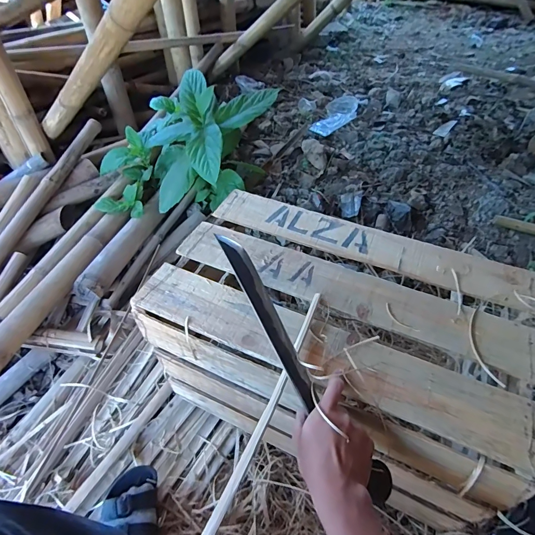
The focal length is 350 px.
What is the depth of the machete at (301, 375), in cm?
46.2
